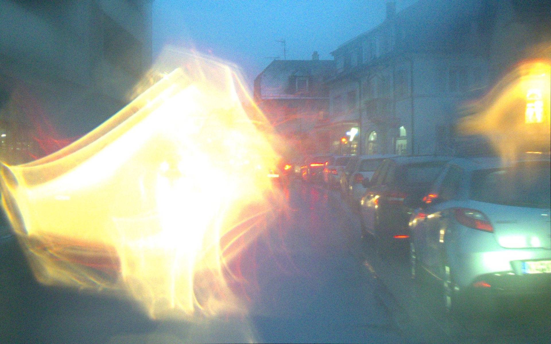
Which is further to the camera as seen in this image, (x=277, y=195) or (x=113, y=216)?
(x=277, y=195)

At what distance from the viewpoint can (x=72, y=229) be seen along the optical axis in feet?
89.4

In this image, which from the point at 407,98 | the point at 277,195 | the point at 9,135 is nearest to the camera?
the point at 9,135

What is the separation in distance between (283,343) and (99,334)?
1582mm

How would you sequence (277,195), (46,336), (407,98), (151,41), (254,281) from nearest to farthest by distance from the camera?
(46,336)
(254,281)
(277,195)
(151,41)
(407,98)

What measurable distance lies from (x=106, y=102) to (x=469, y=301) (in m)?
29.2

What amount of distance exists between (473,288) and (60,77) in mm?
21774

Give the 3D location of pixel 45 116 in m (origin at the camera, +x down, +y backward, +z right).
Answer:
(-1.75, -33.41, -7.76)

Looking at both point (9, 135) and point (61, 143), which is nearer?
point (9, 135)

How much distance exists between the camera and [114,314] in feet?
31.4

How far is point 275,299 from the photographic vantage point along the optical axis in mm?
10480

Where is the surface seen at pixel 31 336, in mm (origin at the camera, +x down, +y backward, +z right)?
(1383, -8123, -1998)

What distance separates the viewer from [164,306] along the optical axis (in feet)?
32.7

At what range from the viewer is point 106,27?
119ft

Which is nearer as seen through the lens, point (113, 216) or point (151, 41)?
point (113, 216)

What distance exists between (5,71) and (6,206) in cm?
591

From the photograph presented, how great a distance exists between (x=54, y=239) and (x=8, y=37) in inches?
242

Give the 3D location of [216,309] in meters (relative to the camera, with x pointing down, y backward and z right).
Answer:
(1.37, -9.58, -0.55)

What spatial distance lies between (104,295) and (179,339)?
277 centimetres

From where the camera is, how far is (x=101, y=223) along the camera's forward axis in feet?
90.3

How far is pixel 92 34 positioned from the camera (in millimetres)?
33455

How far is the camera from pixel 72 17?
3355cm

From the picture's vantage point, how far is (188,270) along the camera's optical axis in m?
12.7
